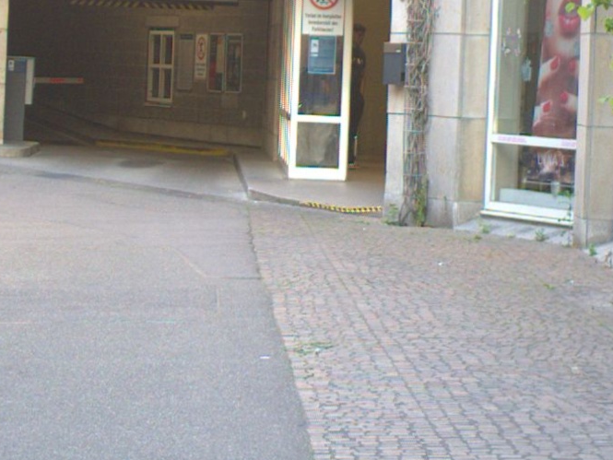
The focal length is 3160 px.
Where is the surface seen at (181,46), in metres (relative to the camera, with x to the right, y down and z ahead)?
(-1.99, -2.89, 49.98)

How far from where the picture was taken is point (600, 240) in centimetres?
2622

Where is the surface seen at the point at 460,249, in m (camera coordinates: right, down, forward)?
(1.22, 0.15, 25.14)

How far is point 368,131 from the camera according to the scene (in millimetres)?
35227

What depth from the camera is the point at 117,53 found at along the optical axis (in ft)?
173

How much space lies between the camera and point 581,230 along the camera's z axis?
89.0ft

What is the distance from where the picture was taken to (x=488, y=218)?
28.5 m

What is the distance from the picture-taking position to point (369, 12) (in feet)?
116

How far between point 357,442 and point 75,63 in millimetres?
42330

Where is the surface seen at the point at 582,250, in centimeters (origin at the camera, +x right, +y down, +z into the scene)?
(221, 16, 2550)

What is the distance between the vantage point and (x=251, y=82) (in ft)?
154

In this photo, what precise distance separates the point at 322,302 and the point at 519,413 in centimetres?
598

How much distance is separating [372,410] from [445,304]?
231 inches

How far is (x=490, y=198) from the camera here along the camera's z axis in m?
28.5

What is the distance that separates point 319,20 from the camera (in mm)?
37123
